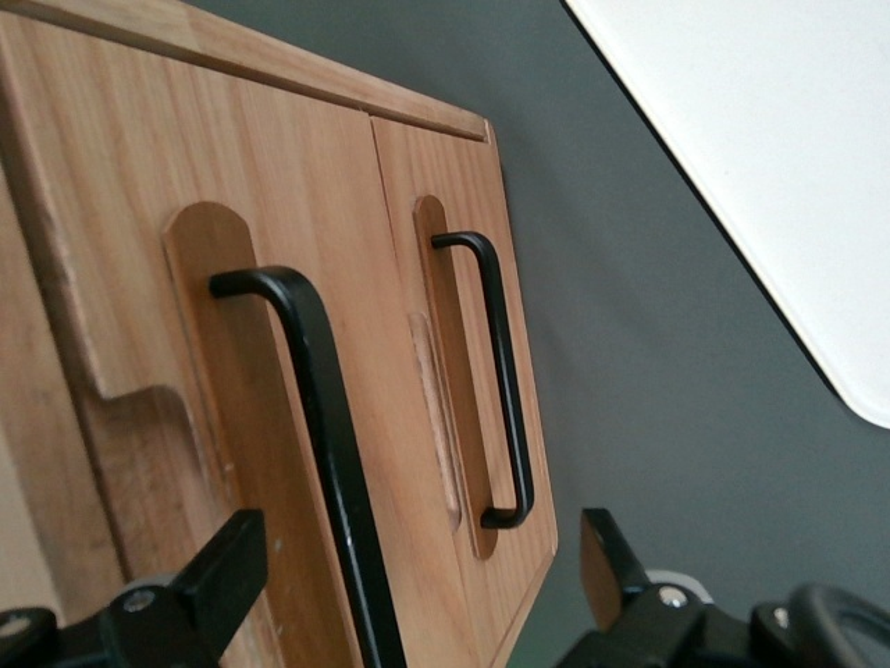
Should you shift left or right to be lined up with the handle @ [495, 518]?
right

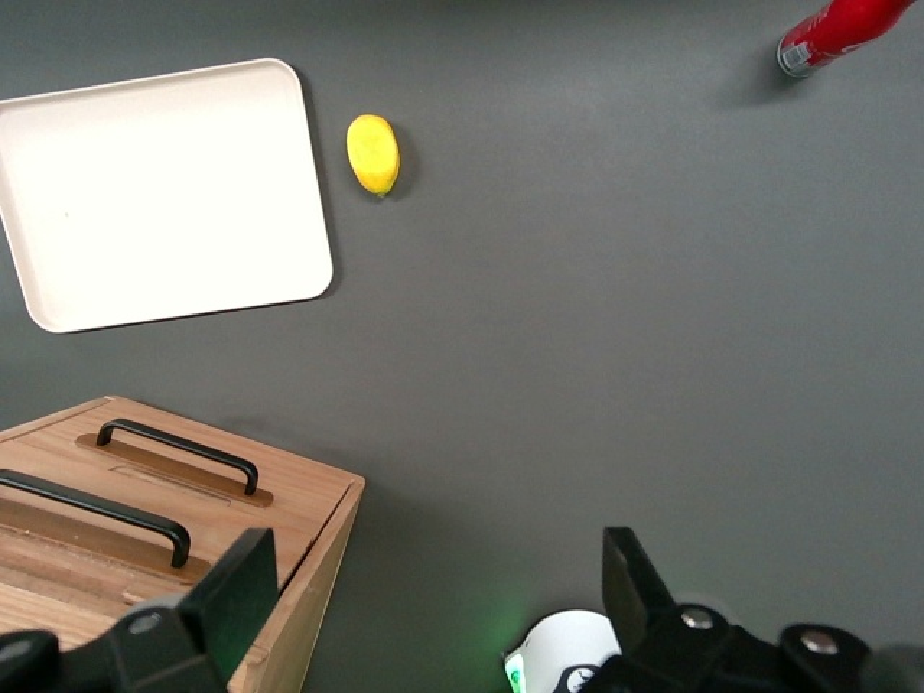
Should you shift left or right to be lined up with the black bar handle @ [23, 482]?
left

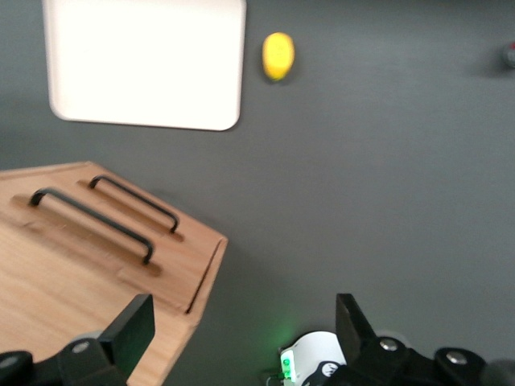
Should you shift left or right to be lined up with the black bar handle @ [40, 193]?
left

